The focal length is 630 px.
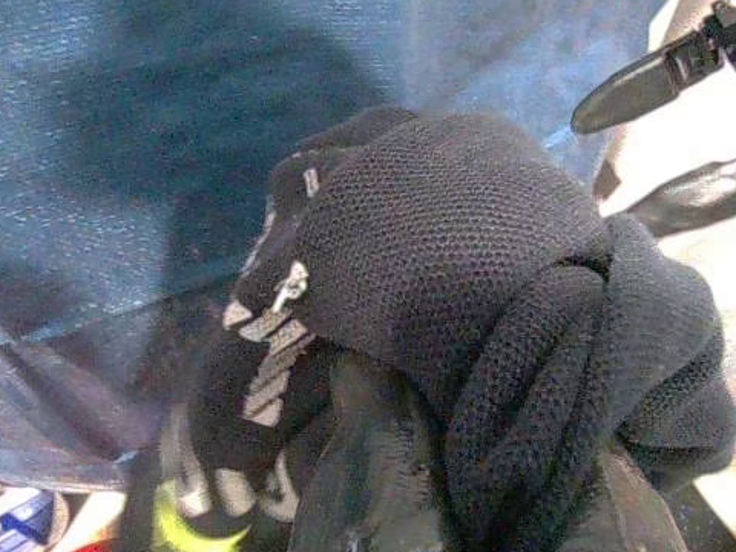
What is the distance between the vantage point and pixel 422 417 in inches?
2.68

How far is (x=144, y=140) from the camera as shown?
10.23 inches

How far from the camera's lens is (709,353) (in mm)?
75

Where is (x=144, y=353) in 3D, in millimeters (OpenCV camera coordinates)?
(-129, 45, 360)

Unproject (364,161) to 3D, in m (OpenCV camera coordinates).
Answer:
(-0.001, -0.014, 0.079)

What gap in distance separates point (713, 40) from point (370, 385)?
213 millimetres

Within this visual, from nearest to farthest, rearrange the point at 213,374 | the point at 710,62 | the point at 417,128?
the point at 417,128, the point at 213,374, the point at 710,62

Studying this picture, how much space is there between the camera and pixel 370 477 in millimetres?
61

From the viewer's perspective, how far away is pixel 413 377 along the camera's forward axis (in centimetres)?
7.2

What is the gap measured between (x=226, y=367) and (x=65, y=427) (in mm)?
334

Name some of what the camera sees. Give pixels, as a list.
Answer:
- bundled black mesh garment [473, 261]

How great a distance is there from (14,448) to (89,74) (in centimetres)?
28.3

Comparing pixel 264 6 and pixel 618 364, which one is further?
pixel 264 6

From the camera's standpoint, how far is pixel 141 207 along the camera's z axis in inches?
11.19

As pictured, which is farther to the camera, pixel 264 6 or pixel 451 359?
pixel 264 6

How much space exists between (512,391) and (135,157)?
238 millimetres

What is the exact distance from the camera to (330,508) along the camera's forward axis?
61mm

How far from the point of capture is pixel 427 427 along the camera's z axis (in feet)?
0.220
